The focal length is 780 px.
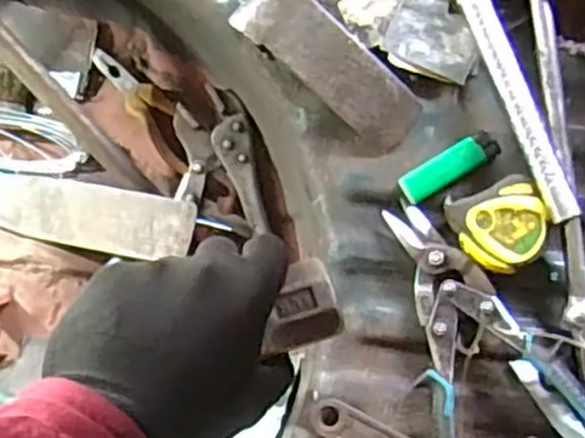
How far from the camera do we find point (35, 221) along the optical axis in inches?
29.29

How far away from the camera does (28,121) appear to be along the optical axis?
775 millimetres

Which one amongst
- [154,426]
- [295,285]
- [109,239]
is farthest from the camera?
[109,239]

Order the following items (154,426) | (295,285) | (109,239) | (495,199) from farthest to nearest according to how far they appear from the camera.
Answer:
(109,239) > (495,199) > (295,285) > (154,426)

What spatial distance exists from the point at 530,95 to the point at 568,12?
0.105m

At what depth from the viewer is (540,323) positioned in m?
0.592

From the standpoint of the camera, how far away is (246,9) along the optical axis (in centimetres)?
60.6

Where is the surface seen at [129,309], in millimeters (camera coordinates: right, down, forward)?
(-76, 43, 372)

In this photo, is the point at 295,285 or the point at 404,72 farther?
the point at 404,72

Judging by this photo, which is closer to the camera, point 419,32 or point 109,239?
point 419,32

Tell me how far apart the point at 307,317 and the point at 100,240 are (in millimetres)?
359

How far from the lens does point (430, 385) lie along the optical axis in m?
0.570

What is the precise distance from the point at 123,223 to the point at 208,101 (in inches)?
5.64

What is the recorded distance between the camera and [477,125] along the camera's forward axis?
0.609 metres

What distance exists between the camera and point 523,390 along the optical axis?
1.909 ft

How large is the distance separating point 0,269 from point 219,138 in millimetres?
235

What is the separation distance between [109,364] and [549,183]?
34.8 centimetres

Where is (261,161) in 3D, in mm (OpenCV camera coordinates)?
(-28, -53, 743)

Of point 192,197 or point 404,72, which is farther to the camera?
point 192,197

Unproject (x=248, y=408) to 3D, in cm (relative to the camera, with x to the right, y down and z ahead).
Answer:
(-2.3, 9.9, 40.5)

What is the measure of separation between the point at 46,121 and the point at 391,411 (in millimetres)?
432

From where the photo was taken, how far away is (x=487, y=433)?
584 mm

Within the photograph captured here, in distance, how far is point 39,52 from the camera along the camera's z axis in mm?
785
